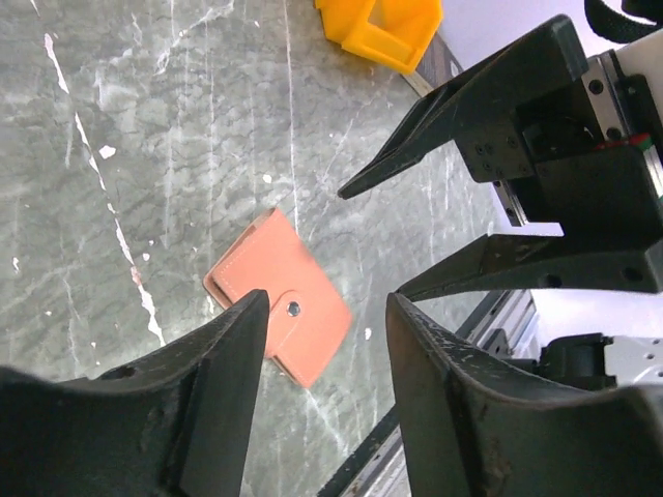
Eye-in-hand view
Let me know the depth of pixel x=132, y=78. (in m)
0.236 metres.

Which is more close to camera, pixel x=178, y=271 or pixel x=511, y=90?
Pixel x=511, y=90.

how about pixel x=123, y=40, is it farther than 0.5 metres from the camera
No.

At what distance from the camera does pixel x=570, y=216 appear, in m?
0.193 metres.

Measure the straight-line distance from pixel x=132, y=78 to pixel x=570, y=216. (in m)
0.251 metres.

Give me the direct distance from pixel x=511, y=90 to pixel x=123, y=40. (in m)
0.217 metres.

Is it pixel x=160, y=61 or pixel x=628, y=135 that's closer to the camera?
Pixel x=628, y=135.

